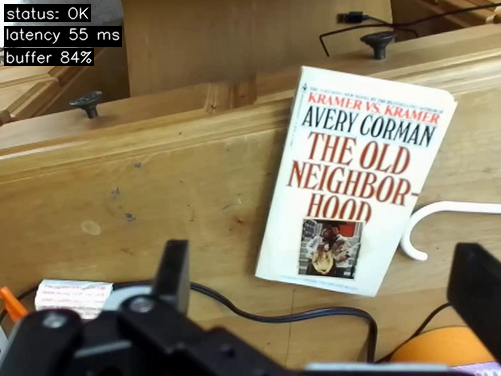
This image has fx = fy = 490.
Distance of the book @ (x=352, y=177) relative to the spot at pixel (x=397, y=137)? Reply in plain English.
About 4.2cm.
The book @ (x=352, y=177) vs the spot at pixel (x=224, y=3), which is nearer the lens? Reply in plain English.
The book @ (x=352, y=177) is nearer the lens.
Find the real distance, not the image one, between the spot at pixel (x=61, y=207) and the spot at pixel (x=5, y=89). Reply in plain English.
They're about 37.0cm apart.
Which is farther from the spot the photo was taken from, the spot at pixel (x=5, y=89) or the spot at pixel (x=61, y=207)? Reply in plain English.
the spot at pixel (x=5, y=89)
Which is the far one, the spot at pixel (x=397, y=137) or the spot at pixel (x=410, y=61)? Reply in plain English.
The spot at pixel (x=410, y=61) is further away.
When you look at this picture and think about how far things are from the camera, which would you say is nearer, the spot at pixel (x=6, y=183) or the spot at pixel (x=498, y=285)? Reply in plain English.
The spot at pixel (x=498, y=285) is in front.
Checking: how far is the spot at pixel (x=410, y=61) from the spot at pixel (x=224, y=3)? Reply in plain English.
roughly 32.8cm
